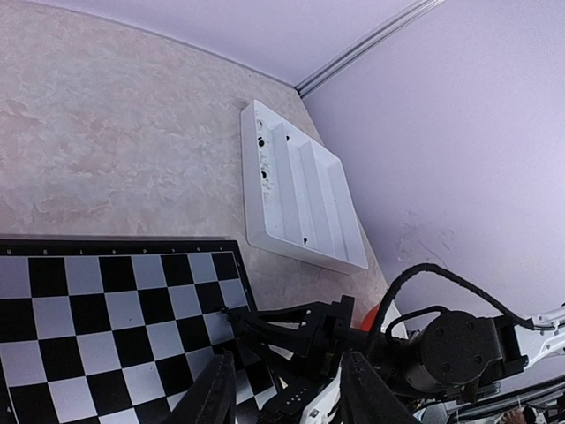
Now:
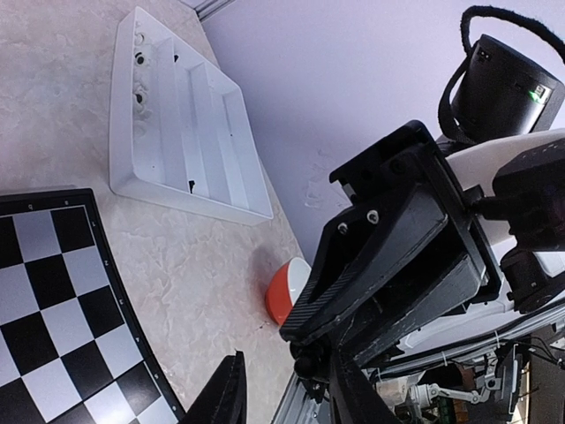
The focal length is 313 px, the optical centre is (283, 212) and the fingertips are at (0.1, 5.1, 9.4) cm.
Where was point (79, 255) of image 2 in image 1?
[229, 283]
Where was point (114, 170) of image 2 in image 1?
[250, 228]
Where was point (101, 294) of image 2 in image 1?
[242, 310]
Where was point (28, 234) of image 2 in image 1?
[197, 266]
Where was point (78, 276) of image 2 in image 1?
[227, 297]
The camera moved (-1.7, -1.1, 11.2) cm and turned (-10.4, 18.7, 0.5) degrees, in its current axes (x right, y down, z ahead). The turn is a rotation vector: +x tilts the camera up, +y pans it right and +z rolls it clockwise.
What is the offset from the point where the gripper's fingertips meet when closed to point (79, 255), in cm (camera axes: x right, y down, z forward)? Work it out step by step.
In image 1: (229, 283)
Lens distortion: too large to triangulate
Depth by eye ≈ 19.0 cm
Right of the camera ≈ -14.6 cm
Down from the camera ≈ 3.1 cm
Offset = (right, down, depth) - fingertips = (-14.6, 3.1, 19.0) - (0.1, 5.1, 9.4) = (-14.7, -2.0, 9.6) cm
Would closing now pinch that exact spot? no
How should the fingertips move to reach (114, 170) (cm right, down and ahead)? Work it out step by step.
In image 1: (250, 228)
Lens distortion: too large to triangulate
Depth by eye ≈ 25.6 cm
Right of the camera ≈ -15.5 cm
Down from the camera ≈ -3.9 cm
Offset = (right, down, depth) - fingertips = (-15.5, -3.9, 25.6) - (0.1, 5.1, 9.4) = (-15.6, -9.0, 16.2) cm
Would closing now pinch that exact spot? no
